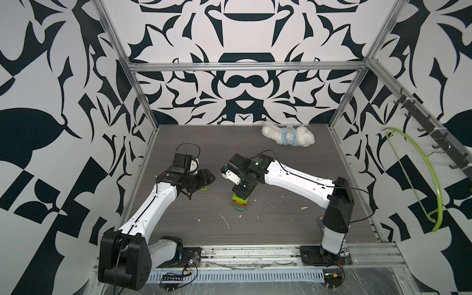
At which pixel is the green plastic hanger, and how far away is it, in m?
(388, 134), 0.801 m
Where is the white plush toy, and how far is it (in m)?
(300, 136), 1.054 m
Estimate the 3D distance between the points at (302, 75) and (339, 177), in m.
0.71
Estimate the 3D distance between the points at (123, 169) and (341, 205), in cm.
95.8
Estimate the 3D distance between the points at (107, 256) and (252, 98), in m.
0.96
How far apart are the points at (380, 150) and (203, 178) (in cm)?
81.5
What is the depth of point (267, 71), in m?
1.00
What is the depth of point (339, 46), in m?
0.90
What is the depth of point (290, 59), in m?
0.94
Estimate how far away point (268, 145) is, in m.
1.12
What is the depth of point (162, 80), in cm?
101.5
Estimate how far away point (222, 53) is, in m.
0.91
